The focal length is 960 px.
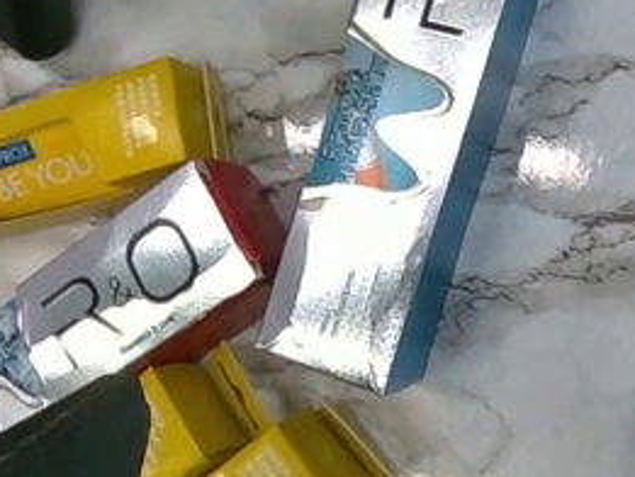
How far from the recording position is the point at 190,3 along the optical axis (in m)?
0.366

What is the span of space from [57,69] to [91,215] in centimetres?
6.1

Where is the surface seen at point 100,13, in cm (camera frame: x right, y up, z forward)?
(-8.2, 8.6, 38.2)

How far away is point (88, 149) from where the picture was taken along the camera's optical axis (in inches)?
13.44

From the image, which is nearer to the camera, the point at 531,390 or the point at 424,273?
the point at 424,273

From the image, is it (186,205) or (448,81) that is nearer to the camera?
(448,81)

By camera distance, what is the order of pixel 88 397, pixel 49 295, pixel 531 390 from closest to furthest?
pixel 88 397, pixel 531 390, pixel 49 295

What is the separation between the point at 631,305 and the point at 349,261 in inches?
3.63

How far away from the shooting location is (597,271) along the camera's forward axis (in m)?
0.303

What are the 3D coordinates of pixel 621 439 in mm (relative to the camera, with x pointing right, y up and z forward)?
(98, -65, 298)

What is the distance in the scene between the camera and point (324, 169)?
30.1 cm

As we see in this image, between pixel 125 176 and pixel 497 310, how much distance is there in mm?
134

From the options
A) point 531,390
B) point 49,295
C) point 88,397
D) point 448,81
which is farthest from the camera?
point 49,295

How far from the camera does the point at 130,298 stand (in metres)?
0.323

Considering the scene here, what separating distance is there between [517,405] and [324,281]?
3.09 inches

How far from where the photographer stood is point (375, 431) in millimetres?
333

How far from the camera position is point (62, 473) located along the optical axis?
4.76 inches

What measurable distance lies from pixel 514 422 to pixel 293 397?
0.266 feet

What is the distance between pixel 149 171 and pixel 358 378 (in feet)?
0.341

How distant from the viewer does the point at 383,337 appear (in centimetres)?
28.9

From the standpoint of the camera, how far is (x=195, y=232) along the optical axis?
1.031 feet

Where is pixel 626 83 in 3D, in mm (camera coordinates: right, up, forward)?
(100, 50, 300)
